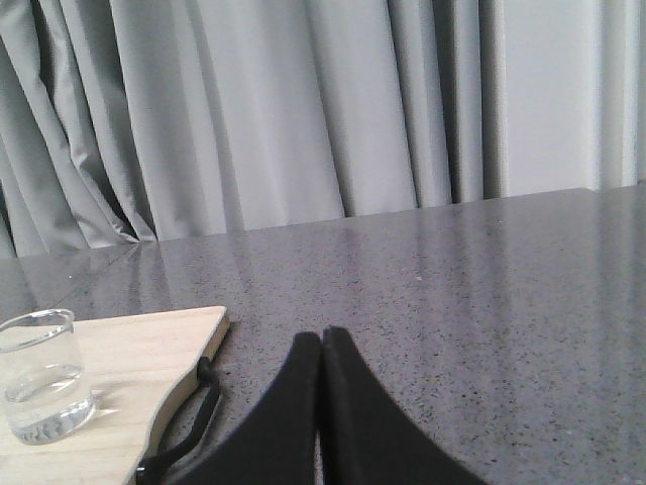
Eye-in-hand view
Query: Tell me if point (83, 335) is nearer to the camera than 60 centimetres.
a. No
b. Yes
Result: b
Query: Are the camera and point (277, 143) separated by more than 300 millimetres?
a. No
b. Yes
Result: b
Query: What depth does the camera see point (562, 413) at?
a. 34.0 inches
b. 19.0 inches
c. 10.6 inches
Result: c
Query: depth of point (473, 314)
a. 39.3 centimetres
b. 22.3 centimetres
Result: a
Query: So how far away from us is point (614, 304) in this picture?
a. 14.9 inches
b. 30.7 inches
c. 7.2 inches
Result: a
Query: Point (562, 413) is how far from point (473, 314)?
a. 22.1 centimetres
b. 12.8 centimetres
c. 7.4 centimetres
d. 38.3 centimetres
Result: b
